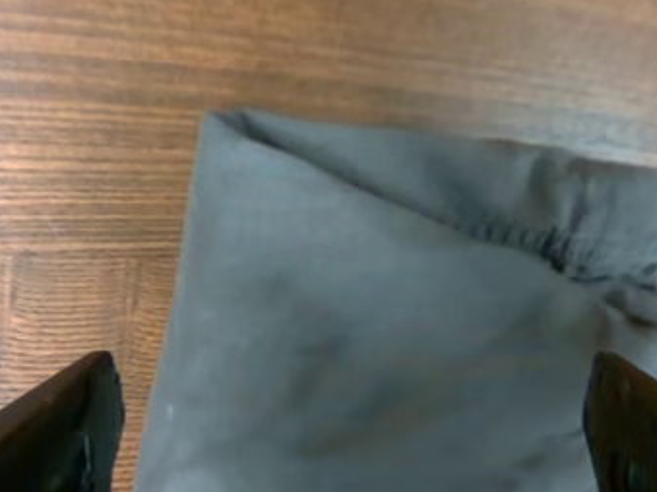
Q1. Is the fingertip distance to the grey cloth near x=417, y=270 shorter than 0.24 m? Yes or no?
A1. yes

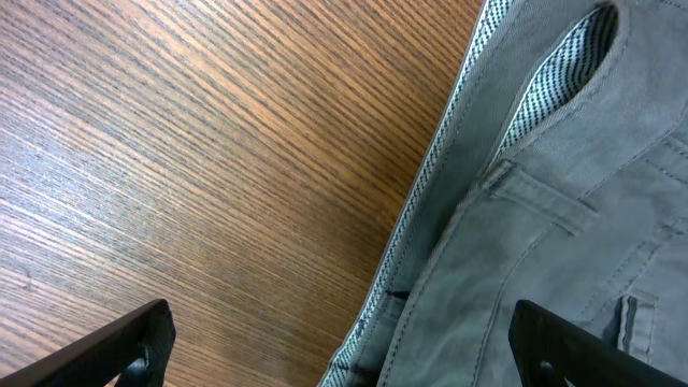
Q2. Is the fingertip distance to the grey cloth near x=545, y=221 shorter than 0.3 m? Yes or no?
A2. yes

